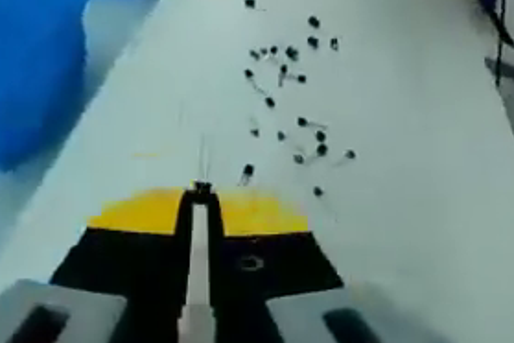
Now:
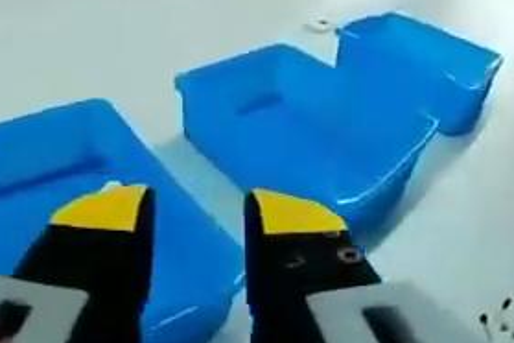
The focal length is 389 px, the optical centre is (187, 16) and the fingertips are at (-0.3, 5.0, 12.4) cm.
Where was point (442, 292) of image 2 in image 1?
[141, 177]
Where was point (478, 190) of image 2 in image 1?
[175, 46]
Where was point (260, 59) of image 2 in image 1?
out of view
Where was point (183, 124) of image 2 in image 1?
out of view
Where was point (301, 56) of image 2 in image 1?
out of view
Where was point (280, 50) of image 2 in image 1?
out of view
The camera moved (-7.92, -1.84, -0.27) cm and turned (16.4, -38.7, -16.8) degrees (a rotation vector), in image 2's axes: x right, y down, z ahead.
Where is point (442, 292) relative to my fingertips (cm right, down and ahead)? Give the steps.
Match in image 1: (141, 177)
Lens distortion: too large to triangulate
Depth by eye ≈ 14.5 cm
Right of the camera ≈ 14.8 cm
Down from the camera ≈ 16.1 cm
From the fingertips = (right, down, depth) − fingertips = (14.8, 16.1, 14.5) − (-0.3, 5.0, 12.4) = (15.1, 11.1, 2.1) cm
If I closed now, would that point be between the fingertips? no
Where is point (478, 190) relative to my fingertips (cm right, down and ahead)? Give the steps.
Match in image 1: (175, 46)
Lens distortion: too large to triangulate
Depth by eye ≈ 21.6 cm
Right of the camera ≈ 22.6 cm
Down from the camera ≈ 13.6 cm
From the fingertips = (right, down, depth) − fingertips = (22.6, 13.6, 21.6) − (-0.3, 5.0, 12.4) = (22.9, 8.6, 9.2) cm
If I closed now, would that point be between the fingertips? no
